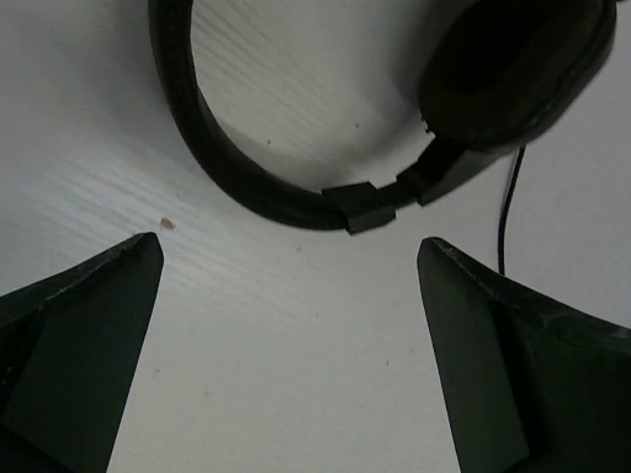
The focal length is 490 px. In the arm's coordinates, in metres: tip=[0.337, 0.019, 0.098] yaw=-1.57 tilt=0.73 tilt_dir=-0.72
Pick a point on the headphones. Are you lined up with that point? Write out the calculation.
Headphones: at (512, 76)
Going straight down, the gripper lands at: (221, 190)
Error right in the picture ≈ 0.108 m
Error up in the picture ≈ 0.043 m
Picture right, in the arm's axes = (cos(yaw), sin(yaw)) = (cos(-1.57), sin(-1.57)) = (0.001, -1.000)
Picture up, in the arm's axes = (-sin(yaw), cos(yaw)) = (1.000, 0.001)
Move = error right × picture right + error up × picture up = 0.108 × (0.001, -1.000) + 0.043 × (1.000, 0.001) = (0.043, -0.108) m
New position = tip + move = (0.337, 0.019) + (0.043, -0.108) = (0.380, -0.089) m
Length of the move = √(0.043² + (-0.108)²) = 0.116 m
Lined up (within 0.02 m)? 0.116 ≥ 0.02, so no
